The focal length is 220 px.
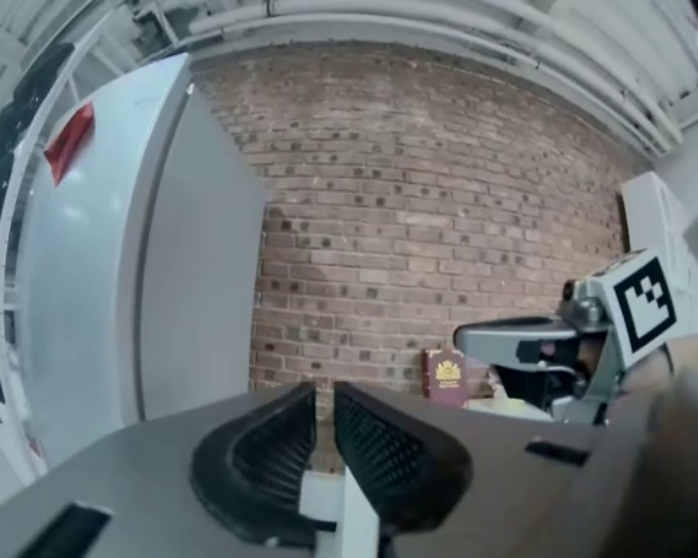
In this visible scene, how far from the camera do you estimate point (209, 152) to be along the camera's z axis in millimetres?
373

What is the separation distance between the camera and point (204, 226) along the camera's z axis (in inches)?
16.07

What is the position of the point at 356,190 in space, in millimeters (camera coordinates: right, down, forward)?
(37, -355, 838)

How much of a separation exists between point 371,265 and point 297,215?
1.161 ft

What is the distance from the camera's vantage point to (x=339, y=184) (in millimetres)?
836

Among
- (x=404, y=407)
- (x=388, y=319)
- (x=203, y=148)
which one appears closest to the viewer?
(x=404, y=407)

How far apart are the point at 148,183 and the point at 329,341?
2.393ft

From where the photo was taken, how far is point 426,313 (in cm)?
82.6

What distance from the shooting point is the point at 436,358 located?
758 millimetres

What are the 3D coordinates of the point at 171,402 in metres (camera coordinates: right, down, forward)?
(-0.337, 0.246, 0.309)

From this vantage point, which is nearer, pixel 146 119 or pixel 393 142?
pixel 146 119

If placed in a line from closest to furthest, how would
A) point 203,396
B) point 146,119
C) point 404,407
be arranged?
point 404,407, point 146,119, point 203,396

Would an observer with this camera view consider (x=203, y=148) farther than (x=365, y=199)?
No

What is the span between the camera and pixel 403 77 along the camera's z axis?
0.872 m

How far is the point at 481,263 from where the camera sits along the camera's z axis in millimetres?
843

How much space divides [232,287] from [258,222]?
266 millimetres

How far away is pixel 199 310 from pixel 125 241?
0.237m

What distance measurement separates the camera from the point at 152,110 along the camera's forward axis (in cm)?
20.5

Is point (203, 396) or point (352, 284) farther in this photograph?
point (352, 284)

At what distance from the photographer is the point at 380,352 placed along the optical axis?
81.3 cm

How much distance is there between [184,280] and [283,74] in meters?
1.199

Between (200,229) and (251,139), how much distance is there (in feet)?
2.324

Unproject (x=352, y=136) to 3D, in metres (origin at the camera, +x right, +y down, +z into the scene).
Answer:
(0.028, -0.618, 0.847)
